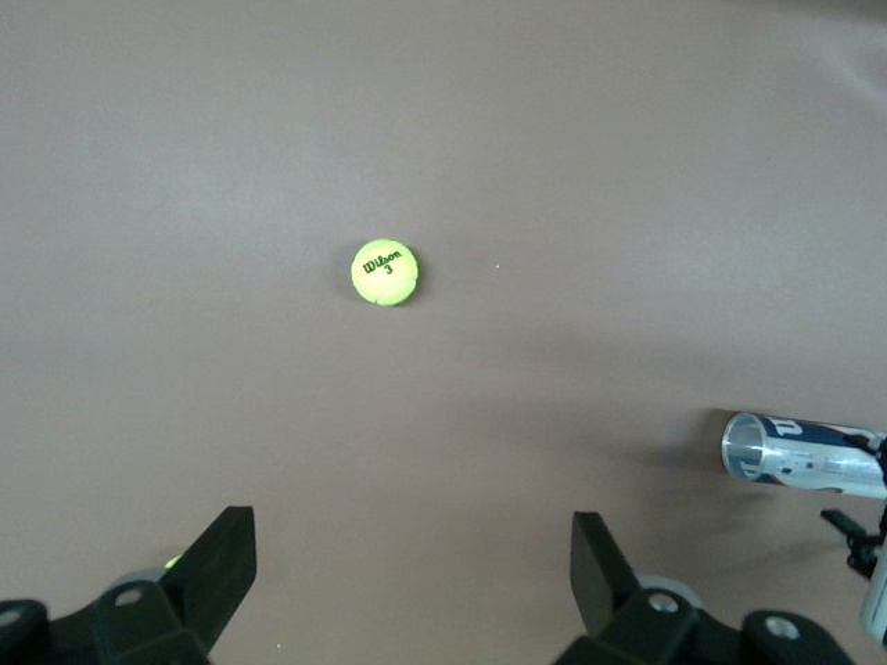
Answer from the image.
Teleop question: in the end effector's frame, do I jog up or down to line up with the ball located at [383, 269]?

You'd move up.

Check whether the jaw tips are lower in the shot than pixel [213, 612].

No.

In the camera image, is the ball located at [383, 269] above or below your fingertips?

The ball located at [383, 269] appears above the fingertips in the camera image.

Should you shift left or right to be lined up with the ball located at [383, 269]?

Left, that's it.

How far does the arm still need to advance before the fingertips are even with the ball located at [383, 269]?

38.5 centimeters from the fingertips.

